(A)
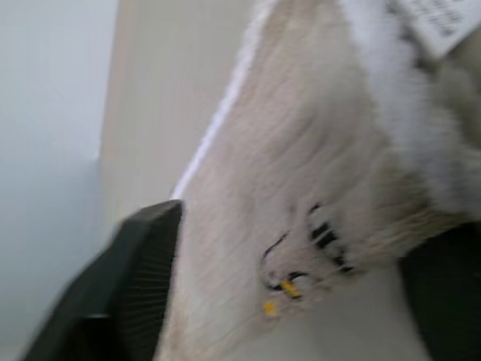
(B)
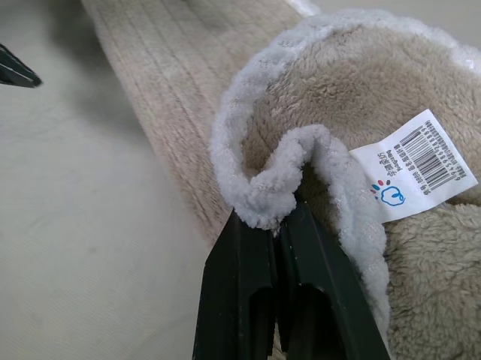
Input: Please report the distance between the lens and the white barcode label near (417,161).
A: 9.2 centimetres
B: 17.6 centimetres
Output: A
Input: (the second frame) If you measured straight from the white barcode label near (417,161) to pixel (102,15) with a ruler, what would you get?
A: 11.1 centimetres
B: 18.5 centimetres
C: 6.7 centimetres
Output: B
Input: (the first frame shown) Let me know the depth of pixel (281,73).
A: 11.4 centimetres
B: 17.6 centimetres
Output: A
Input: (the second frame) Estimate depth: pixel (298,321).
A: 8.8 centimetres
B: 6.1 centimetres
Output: B
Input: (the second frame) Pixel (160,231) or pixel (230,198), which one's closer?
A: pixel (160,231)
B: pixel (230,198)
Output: B
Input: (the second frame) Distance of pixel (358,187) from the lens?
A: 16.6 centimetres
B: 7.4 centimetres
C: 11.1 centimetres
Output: B
